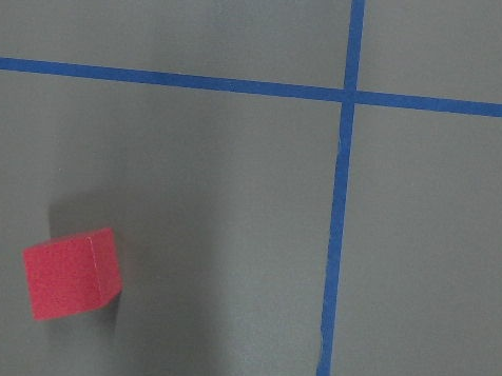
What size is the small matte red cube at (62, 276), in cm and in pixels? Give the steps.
Real size ~ 6.6 cm
Edges: (28, 283), (117, 265)
Size in the image = sqrt((117 - 28)**2 + (283 - 265)**2) = 91 px
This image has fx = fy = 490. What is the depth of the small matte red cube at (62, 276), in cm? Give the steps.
Depth = focal length * real size / size in the image = 490 * 6.6 / 91 = 35.5 cm
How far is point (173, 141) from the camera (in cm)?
38.8
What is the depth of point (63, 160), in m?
0.393
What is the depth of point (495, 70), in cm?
37.6
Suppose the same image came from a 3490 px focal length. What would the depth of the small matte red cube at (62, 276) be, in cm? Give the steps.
Depth = focal length * real size / size in the image = 3490 * 6.6 / 91 = 253.1 cm
